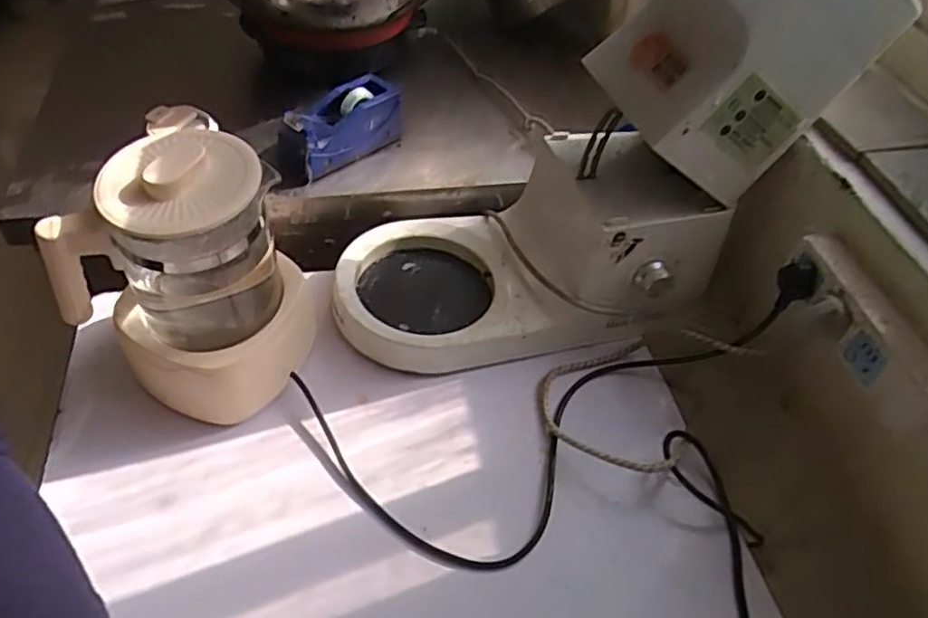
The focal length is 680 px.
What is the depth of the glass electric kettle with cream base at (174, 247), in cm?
61.4
